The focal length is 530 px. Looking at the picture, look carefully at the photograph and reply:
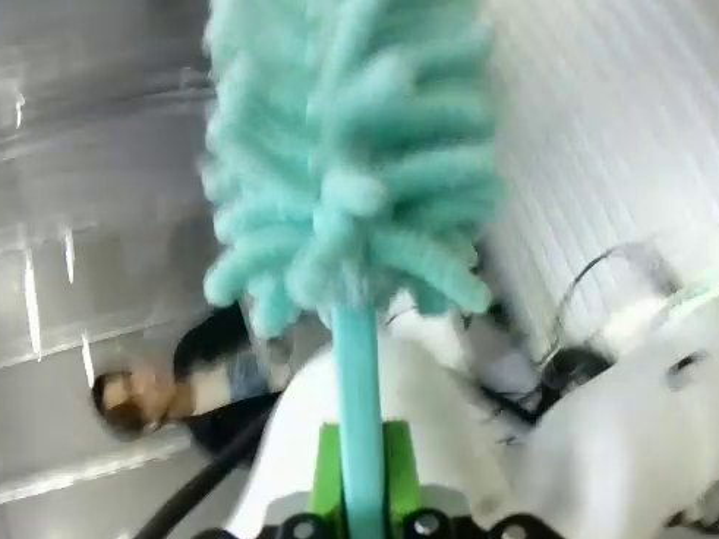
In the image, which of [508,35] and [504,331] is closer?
[508,35]

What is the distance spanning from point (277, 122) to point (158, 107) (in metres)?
3.695

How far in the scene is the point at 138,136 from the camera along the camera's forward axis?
328.4 centimetres

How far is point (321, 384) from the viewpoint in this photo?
24.4cm

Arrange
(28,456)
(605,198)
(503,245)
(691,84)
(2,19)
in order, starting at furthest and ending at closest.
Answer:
(2,19), (28,456), (503,245), (605,198), (691,84)

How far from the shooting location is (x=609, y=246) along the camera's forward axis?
52.9cm

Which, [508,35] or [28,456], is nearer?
[508,35]

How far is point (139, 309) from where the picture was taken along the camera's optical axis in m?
3.038

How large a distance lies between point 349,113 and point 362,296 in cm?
3.6

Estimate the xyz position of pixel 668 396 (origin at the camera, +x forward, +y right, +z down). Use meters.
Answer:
(0.289, 0.195, 0.077)

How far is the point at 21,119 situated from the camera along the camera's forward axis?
303.8 centimetres

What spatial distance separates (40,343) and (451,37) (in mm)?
3097

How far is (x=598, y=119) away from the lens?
51.2cm

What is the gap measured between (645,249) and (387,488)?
46.8 centimetres

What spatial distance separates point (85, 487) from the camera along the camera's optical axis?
2193mm

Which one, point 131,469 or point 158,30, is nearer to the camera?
point 131,469

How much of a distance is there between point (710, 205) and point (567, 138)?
7.82 inches

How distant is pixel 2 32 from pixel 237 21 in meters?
4.290

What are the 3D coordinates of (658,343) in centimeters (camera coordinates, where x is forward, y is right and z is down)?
(33.2, 21.1, 5.0)

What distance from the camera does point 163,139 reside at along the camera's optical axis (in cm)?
333.5

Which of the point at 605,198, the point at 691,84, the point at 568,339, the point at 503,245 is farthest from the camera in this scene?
the point at 503,245

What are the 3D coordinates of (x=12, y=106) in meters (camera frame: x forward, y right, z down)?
(3.029, -2.402, -1.171)

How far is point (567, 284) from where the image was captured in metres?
0.602
